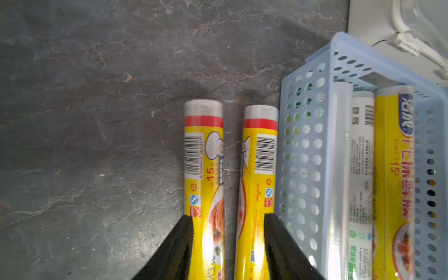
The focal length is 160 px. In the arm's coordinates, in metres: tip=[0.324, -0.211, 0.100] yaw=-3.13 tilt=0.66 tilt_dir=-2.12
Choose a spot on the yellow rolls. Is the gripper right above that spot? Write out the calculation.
Yellow rolls: pixel (208, 185)
Where the gripper would land: (204, 199)
Offset right in the image ~ 0.003 m
Offset up in the image ~ 0.012 m
Image right, in the arm's axes = (cos(yaw), sin(yaw)) = (cos(-3.13), sin(-3.13)) = (-1.000, -0.012)
Image up, in the arm's axes = (-sin(yaw), cos(yaw)) = (0.012, -1.000)
Move = offset right * image right + offset up * image up = 0.003 * (-1.000, -0.012) + 0.012 * (0.012, -1.000) = (-0.003, -0.012) m
New position = tip + move = (0.324, -0.211) + (-0.003, -0.012) = (0.321, -0.223) m
Length of the move = sqrt((-0.003)**2 + (-0.012)**2) = 0.012 m
Lined up (within 0.02 m)? 0.012 < 0.02, so yes
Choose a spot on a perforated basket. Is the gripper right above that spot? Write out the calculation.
Perforated basket: pixel (304, 155)
Where the gripper would land: (204, 199)
Offset right in the image ~ 0.102 m
Offset up in the image ~ 0.037 m
Image right, in the arm's axes = (cos(yaw), sin(yaw)) = (cos(-3.13), sin(-3.13)) = (-1.000, -0.012)
Image up, in the arm's axes = (-sin(yaw), cos(yaw)) = (0.012, -1.000)
Move = offset right * image right + offset up * image up = 0.102 * (-1.000, -0.012) + 0.037 * (0.012, -1.000) = (-0.102, -0.038) m
New position = tip + move = (0.324, -0.211) + (-0.102, -0.038) = (0.222, -0.249) m
Length of the move = sqrt((-0.102)**2 + (-0.038)**2) = 0.109 m
Lined up (within 0.02 m)? 0.109 >= 0.02, so no
